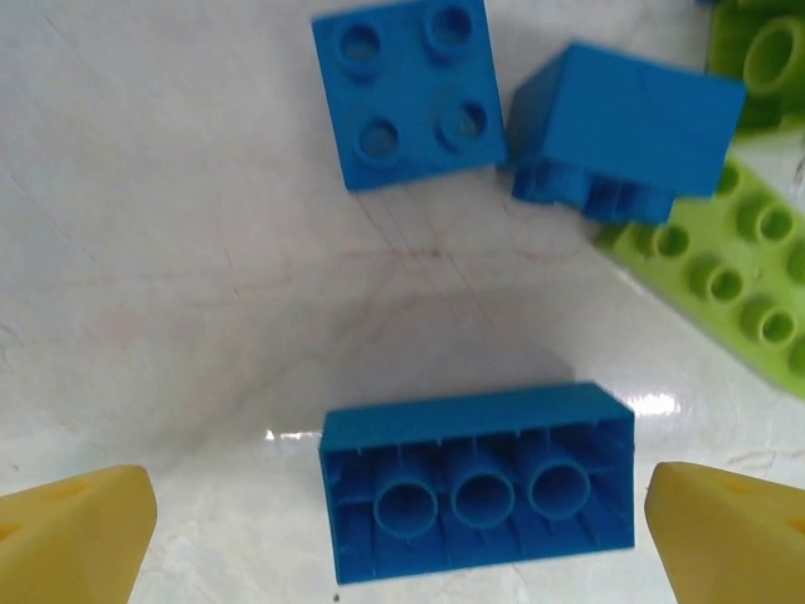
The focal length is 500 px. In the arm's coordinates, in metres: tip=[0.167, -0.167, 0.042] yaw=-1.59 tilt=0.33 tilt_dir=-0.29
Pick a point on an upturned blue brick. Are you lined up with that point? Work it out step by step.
Upturned blue brick: pixel (478, 497)
Going straight down, the gripper lands at: (395, 470)
Error right in the image: about 0.017 m
Error up in the image: about -0.009 m
Image right, in the arm's axes = (cos(yaw), sin(yaw)) = (cos(-1.59), sin(-1.59)) = (-0.019, -1.000)
Image up, in the arm's axes = (-sin(yaw), cos(yaw)) = (1.000, -0.019)
Move = error right * image right + error up * image up = 0.017 * (-0.019, -1.000) + (-0.009) * (1.000, -0.019) = (-0.009, -0.017) m
New position = tip + move = (0.167, -0.167) + (-0.009, -0.017) = (0.158, -0.184) m
Length of the move = sqrt((-0.009)^2 + (-0.017)^2) = 0.019 m
Lined up (within 0.02 m)? 0.019 < 0.02, so yes
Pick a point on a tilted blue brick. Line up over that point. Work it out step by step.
Tilted blue brick: pixel (629, 120)
Going straight down, the gripper lands at: (395, 470)
Error right in the image: about 0.039 m
Error up in the image: about 0.067 m
Image right, in the arm's axes = (cos(yaw), sin(yaw)) = (cos(-1.59), sin(-1.59)) = (-0.019, -1.000)
Image up, in the arm's axes = (-sin(yaw), cos(yaw)) = (1.000, -0.019)
Move = error right * image right + error up * image up = 0.039 * (-0.019, -1.000) + 0.067 * (1.000, -0.019) = (0.066, -0.040) m
New position = tip + move = (0.167, -0.167) + (0.066, -0.040) = (0.233, -0.207) m
Length of the move = sqrt(0.066^2 + (-0.040)^2) = 0.077 m
Already lined up (within 0.02 m)? 0.077 >= 0.02, so no
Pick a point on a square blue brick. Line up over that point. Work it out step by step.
Square blue brick: pixel (405, 88)
Going straight down, the gripper lands at: (395, 470)
Error right in the image: about 0.002 m
Error up in the image: about 0.073 m
Image right, in the arm's axes = (cos(yaw), sin(yaw)) = (cos(-1.59), sin(-1.59)) = (-0.019, -1.000)
Image up, in the arm's axes = (-sin(yaw), cos(yaw)) = (1.000, -0.019)
Move = error right * image right + error up * image up = 0.002 * (-0.019, -1.000) + 0.073 * (1.000, -0.019) = (0.073, -0.003) m
New position = tip + move = (0.167, -0.167) + (0.073, -0.003) = (0.240, -0.170) m
Length of the move = sqrt(0.073^2 + (-0.003)^2) = 0.073 m
Already lined up (within 0.02 m)? 0.073 >= 0.02, so no
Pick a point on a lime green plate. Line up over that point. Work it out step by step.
Lime green plate: pixel (730, 277)
Going straight down, the gripper lands at: (395, 470)
Error right in the image: about 0.074 m
Error up in the image: about 0.037 m
Image right, in the arm's axes = (cos(yaw), sin(yaw)) = (cos(-1.59), sin(-1.59)) = (-0.019, -1.000)
Image up, in the arm's axes = (-sin(yaw), cos(yaw)) = (1.000, -0.019)
Move = error right * image right + error up * image up = 0.074 * (-0.019, -1.000) + 0.037 * (1.000, -0.019) = (0.036, -0.075) m
New position = tip + move = (0.167, -0.167) + (0.036, -0.075) = (0.203, -0.242) m
Length of the move = sqrt(0.036^2 + (-0.075)^2) = 0.083 m
Already lined up (within 0.02 m)? 0.083 >= 0.02, so no
